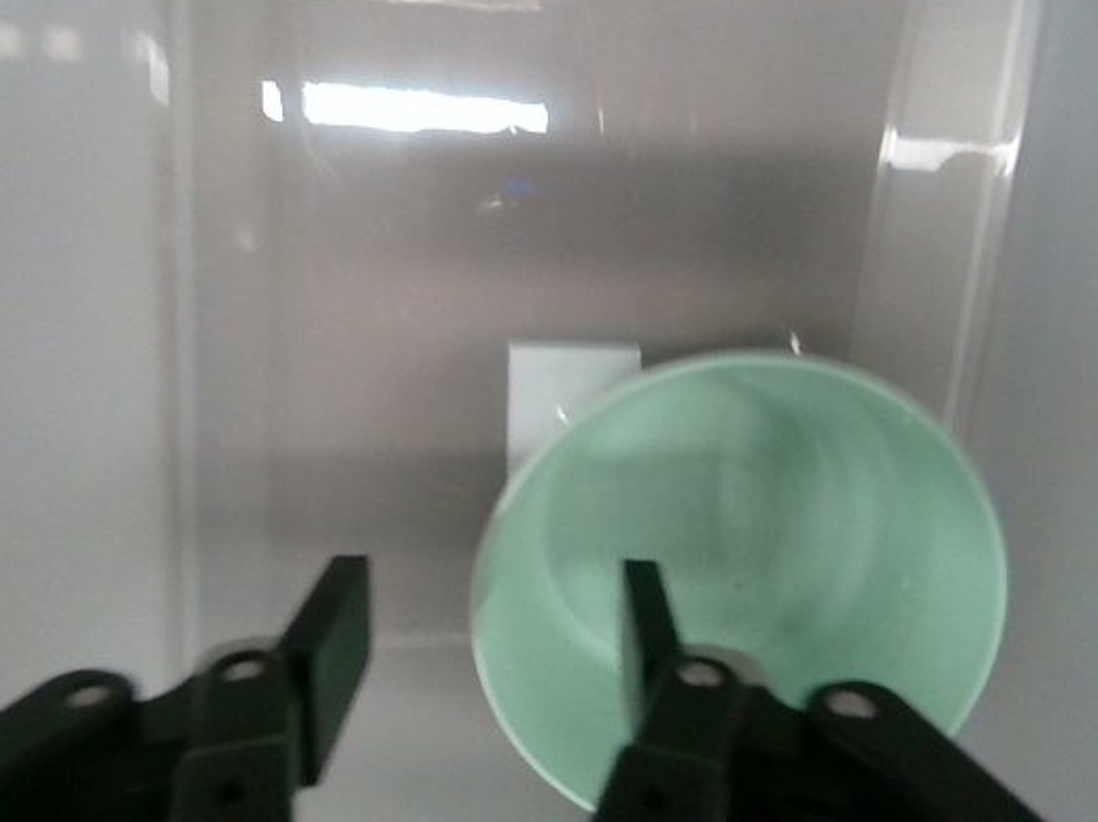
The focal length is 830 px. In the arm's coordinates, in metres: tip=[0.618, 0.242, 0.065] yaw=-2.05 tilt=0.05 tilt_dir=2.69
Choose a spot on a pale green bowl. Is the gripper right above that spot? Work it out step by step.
Pale green bowl: at (797, 549)
Where the gripper would land: (501, 576)
Error right in the image ≈ 0.082 m
Error up in the image ≈ -0.014 m, ignoring height (the point only appears above the landing spot because of the viewpoint)
Image right, in the arm's axes = (cos(yaw), sin(yaw)) = (cos(-2.05), sin(-2.05)) = (-0.461, -0.887)
Image up, in the arm's axes = (-sin(yaw), cos(yaw)) = (0.887, -0.461)
Move = error right × image right + error up × image up = 0.082 × (-0.461, -0.887) + (-0.014) × (0.887, -0.461) = (-0.050, -0.066) m
Goal = tip + move = (0.618, 0.242) + (-0.050, -0.066) = (0.568, 0.176) m
Length of the move = √((-0.050)² + (-0.066)²) = 0.083 m
Lined up (within 0.02 m)? 0.083 ≥ 0.02, so no
